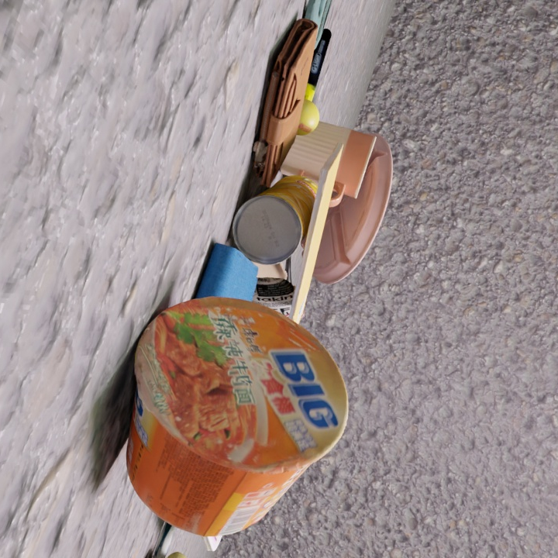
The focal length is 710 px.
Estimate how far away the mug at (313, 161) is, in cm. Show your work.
Endpoints: (293, 143), (366, 168)
Physical size ~ 10.0 cm
Apparent size = sqrt((366 - 293)**2 + (168 - 143)**2) = 77 px
Depth = focal length * physical size / apparent size = 710 * 10.0 / 77 = 92.2 cm
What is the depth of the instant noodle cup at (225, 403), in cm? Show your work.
Endpoints: (222, 297), (222, 535)
Physical size ~ 17.2 cm
Apparent size = 535 - 297 = 238 px
Depth = focal length * physical size / apparent size = 710 * 17.2 / 238 = 51.3 cm
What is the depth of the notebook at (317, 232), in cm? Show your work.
Endpoints: (336, 143), (293, 321)
Physical size ~ 19.7 cm
Apparent size = sqrt((336 - 293)**2 + (321 - 143)**2) = 183 px
Depth = focal length * physical size / apparent size = 710 * 19.7 / 183 = 76.4 cm
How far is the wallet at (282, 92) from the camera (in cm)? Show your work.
Endpoints: (300, 18), (266, 186)
Physical size ~ 16.5 cm
Apparent size = sqrt((300 - 266)**2 + (186 - 18)**2) = 171 px
Depth = focal length * physical size / apparent size = 710 * 16.5 / 171 = 68.5 cm
